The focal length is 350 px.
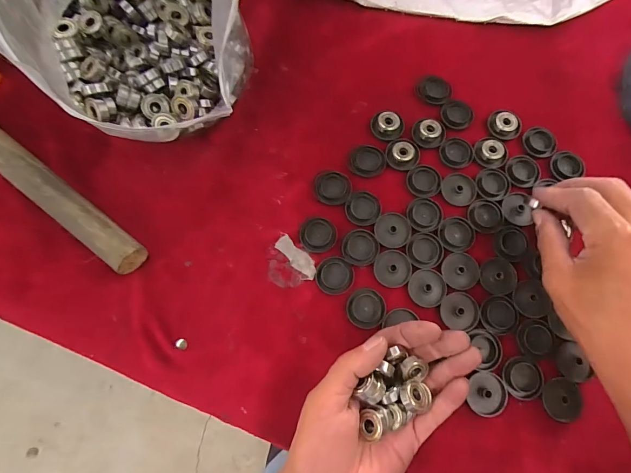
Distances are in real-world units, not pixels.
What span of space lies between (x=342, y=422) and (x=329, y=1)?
0.407 m

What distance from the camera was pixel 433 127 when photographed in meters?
0.336

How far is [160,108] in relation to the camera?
1.014 ft

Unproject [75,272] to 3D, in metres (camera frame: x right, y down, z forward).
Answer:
(-0.206, 0.031, 0.336)

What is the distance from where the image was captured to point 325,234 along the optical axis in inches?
12.62

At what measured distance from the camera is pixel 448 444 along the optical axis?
0.882 ft

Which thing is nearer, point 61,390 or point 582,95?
point 582,95

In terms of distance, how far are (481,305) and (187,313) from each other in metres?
0.253

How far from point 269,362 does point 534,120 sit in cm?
34.6

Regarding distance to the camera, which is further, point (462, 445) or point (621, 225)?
point (462, 445)

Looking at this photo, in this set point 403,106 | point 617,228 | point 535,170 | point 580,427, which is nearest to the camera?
point 617,228

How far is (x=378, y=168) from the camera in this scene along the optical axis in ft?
1.099

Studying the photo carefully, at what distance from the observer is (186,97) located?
0.962 feet

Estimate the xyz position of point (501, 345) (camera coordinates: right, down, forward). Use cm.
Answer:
(15.7, 9.2, 28.2)

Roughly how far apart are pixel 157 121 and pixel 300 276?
169mm

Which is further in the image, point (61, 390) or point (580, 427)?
point (61, 390)

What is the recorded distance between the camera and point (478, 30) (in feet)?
1.207

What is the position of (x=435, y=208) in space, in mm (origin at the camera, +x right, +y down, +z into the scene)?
(113, -27, 321)

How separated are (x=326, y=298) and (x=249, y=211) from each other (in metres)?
0.108

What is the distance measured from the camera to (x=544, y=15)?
0.359 meters

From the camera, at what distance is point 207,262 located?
0.331 metres

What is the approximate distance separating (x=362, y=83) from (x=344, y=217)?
15.2cm

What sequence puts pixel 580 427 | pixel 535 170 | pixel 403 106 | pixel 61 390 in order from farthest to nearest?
pixel 61 390 → pixel 403 106 → pixel 535 170 → pixel 580 427
